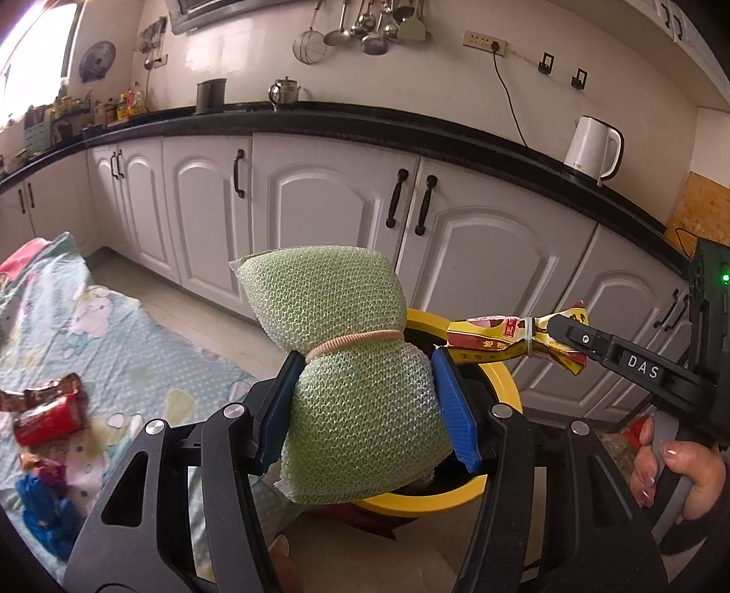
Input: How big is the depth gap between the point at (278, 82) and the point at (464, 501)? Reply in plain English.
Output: From the camera, the point at (278, 82) is more distant than the point at (464, 501) by 24.8 inches.
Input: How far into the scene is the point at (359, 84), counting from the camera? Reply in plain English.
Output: The estimated depth of the point at (359, 84) from the camera is 35.1 inches.
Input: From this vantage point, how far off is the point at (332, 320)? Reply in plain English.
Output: The point at (332, 320) is at a depth of 4.3 inches.
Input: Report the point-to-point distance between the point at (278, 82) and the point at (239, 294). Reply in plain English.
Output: Between the point at (278, 82) and the point at (239, 294), the distance is 31.9 inches.
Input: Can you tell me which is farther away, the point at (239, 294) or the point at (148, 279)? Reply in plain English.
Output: Comparing the point at (148, 279) and the point at (239, 294), the more distant object is the point at (148, 279).
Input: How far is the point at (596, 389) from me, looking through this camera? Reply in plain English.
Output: The point at (596, 389) sits 24.9 inches from the camera.
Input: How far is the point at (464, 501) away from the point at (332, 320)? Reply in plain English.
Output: distance from the point at (464, 501) to the point at (332, 320) is roughly 8.5 inches
